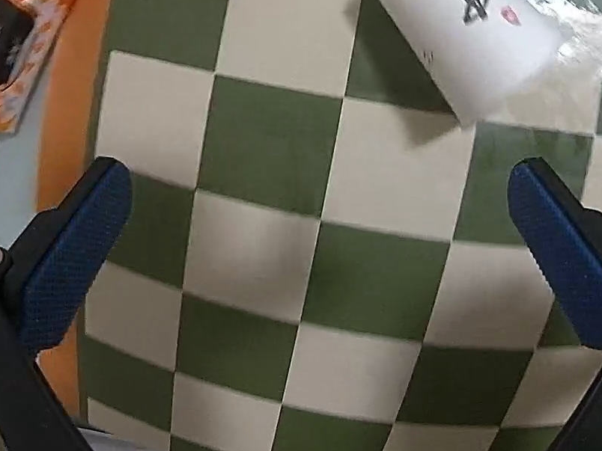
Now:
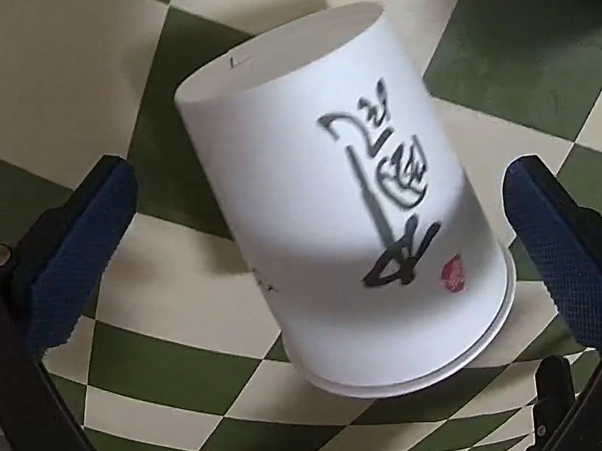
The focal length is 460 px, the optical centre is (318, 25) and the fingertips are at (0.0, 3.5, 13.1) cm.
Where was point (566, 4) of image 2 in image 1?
out of view
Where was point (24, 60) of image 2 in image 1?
[286, 19]
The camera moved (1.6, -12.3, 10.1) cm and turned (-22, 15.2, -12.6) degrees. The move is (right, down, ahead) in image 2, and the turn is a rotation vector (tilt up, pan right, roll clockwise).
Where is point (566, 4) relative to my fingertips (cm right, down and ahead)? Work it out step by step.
Match in image 1: out of view, so can't triangulate
Estimated depth ≈ 17.0 cm
Right of the camera ≈ 10.2 cm
Down from the camera ≈ -0.9 cm
From the fingertips = (right, down, depth) − fingertips = (10.2, -0.9, 17.0) − (0.0, 3.5, 13.1) = (10.2, -4.4, 3.9) cm
Between the fingers? no
